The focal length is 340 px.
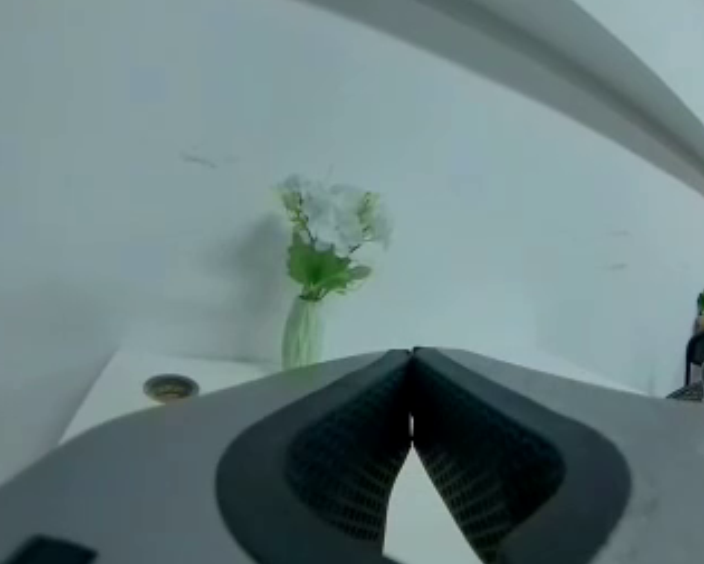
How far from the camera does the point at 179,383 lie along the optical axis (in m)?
0.463

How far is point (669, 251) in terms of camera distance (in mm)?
998

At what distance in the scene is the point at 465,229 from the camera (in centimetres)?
64.0

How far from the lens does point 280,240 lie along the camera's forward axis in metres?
0.537

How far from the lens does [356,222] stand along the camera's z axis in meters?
0.377

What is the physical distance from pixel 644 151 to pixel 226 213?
1.263m

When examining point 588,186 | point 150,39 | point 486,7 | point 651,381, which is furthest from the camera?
point 651,381

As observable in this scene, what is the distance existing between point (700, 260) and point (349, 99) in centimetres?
182.8

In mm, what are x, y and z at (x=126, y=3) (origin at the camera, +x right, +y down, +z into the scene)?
(-383, -393, 376)

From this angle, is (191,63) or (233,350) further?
(233,350)

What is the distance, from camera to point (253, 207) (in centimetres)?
51.3

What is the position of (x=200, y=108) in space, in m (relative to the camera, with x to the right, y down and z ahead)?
(-0.240, -0.244, 0.455)

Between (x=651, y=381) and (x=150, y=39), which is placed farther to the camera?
(x=651, y=381)

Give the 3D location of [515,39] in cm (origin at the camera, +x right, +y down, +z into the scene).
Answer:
(37.0, -54.6, 57.7)

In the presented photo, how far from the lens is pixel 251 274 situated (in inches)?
21.17

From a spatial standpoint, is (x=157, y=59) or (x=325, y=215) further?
(x=157, y=59)

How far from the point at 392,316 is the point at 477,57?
0.560 metres

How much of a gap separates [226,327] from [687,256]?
1741 millimetres

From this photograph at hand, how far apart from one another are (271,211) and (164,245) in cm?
16.8

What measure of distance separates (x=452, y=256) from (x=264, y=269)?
347mm

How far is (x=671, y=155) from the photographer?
0.907 metres

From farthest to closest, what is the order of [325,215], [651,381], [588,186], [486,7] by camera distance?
1. [651,381]
2. [588,186]
3. [486,7]
4. [325,215]

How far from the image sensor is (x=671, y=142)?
894mm
